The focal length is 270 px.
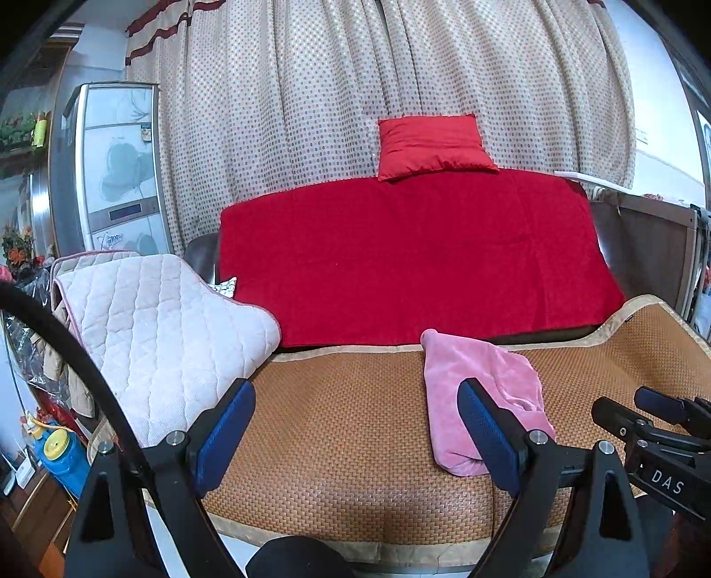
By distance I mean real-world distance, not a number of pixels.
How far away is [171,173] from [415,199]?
3.813 feet

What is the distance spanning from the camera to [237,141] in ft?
3.13

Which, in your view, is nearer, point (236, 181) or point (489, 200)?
point (489, 200)

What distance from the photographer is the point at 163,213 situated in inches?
40.95

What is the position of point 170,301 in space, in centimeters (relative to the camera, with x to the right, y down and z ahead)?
(-55.5, -1.0, 69.1)

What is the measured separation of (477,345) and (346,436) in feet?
0.96

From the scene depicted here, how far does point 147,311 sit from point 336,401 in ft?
1.88

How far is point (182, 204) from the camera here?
1.09 meters

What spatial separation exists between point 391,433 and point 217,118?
1.34 meters

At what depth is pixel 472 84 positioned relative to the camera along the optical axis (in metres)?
0.74

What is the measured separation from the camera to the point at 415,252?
2.468 ft

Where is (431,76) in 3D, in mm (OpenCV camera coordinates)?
(318, -943, 800)

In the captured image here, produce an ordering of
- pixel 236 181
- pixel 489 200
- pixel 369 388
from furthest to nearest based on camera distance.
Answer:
pixel 236 181 → pixel 489 200 → pixel 369 388

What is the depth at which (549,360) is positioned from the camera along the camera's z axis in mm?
519

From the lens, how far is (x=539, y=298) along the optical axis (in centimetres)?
63.1

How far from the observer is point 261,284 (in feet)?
2.76

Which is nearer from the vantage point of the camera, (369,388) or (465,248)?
(369,388)

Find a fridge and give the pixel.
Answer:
(116,165)
